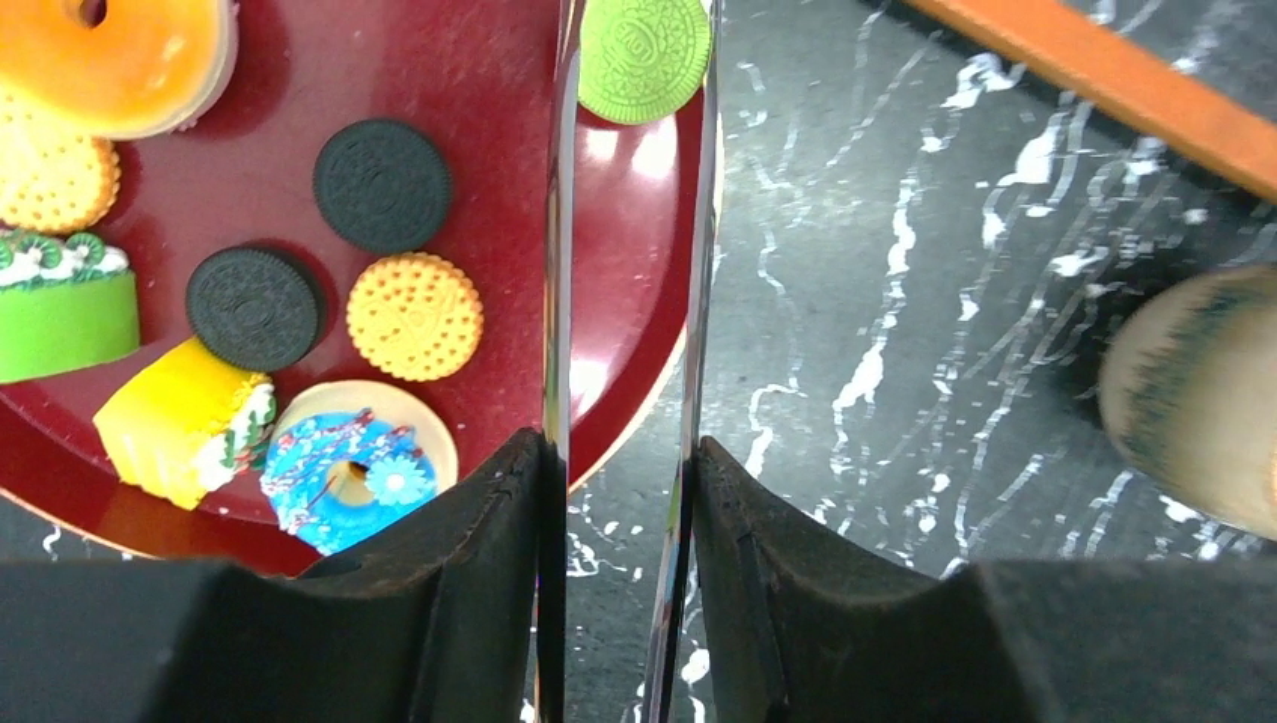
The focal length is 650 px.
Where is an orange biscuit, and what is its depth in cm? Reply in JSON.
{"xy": [414, 308], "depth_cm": 23.6}
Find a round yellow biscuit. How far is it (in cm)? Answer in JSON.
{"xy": [59, 164], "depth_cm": 20.9}
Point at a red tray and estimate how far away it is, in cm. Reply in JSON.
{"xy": [440, 64], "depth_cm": 22.2}
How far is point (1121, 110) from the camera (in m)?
0.236
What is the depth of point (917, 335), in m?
0.276
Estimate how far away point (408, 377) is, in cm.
24.4
